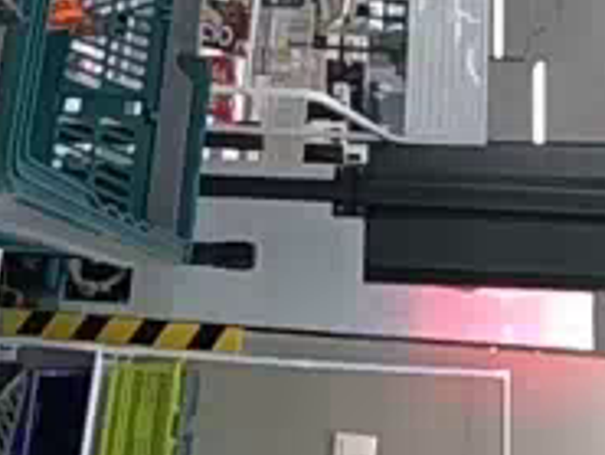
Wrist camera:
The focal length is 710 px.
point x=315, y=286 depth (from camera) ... 7 ft
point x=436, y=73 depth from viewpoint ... 6 ft
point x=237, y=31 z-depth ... 6 ft
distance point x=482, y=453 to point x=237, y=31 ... 5 ft
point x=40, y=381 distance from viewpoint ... 6 ft
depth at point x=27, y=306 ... 8 ft
